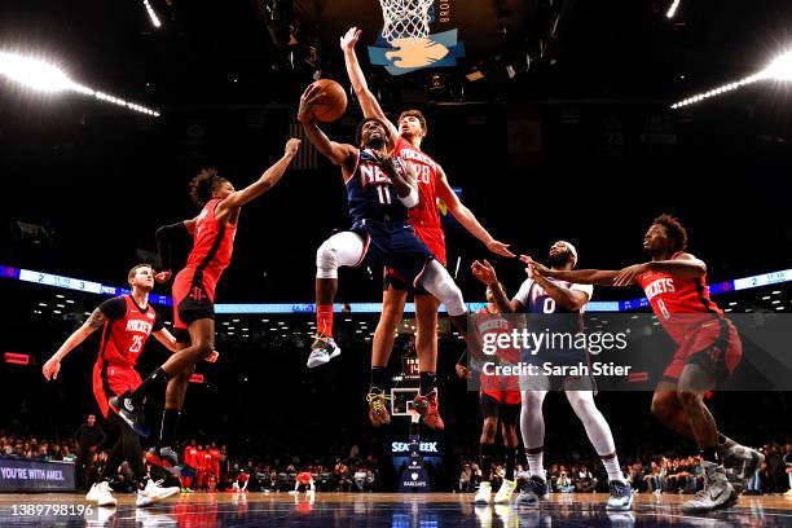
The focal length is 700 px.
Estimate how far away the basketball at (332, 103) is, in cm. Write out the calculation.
Edge pixels: (329, 78), (329, 123)
Real size ≈ 32.8 cm
Size in pixels = 123 - 78 = 45 px
Distance = focal length * real size / size in pixels = 700 * 32.8 / 45 = 510.2 cm
